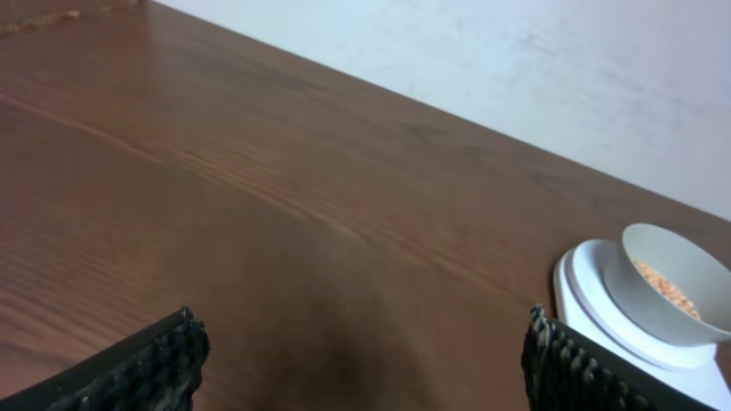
I want to point straight at the scale at (681, 365). In my camera view, up or down?

down

Suppose you drive the end effector forward by 20 centimetres. Would you still come up short of the bowl at (653, 246)? Reply YES or NO.

YES

Tell me which way, left or right, the TCP should go for the bowl at (653, 246).

right

Is the scale at (681, 365) to your left, gripper-wise? Reply YES or NO.

NO

